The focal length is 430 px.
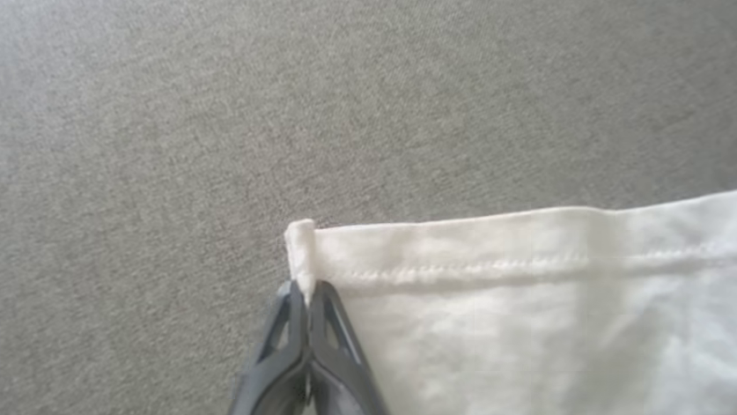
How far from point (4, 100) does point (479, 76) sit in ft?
0.422

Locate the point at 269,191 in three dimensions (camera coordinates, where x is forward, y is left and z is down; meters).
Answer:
(0.105, 0.025, -0.004)

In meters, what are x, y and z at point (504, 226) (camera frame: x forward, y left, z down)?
(0.115, -0.034, 0.005)

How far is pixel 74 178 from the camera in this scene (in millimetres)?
98

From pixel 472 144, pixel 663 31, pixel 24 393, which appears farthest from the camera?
pixel 663 31

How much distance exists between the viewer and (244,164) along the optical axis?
10.7 centimetres

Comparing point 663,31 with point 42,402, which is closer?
point 42,402

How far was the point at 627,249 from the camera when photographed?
0.121 m

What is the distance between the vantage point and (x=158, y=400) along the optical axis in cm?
8.4

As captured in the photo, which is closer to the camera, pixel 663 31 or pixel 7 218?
pixel 7 218

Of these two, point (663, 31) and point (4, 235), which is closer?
point (4, 235)

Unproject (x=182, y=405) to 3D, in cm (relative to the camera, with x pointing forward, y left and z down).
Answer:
(8.4, 4.0, 4.3)

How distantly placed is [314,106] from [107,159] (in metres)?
0.055

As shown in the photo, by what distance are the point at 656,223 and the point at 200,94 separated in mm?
125

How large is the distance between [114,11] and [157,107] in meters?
0.036

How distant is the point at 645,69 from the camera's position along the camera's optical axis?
13.9cm

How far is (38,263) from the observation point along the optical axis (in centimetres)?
8.9

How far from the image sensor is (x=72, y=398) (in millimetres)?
81

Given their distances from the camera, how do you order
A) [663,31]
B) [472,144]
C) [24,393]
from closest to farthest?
[24,393] → [472,144] → [663,31]

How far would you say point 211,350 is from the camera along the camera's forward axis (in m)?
0.090

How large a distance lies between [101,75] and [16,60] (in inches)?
1.02

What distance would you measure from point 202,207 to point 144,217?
1.4 centimetres

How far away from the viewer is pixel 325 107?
0.116 m
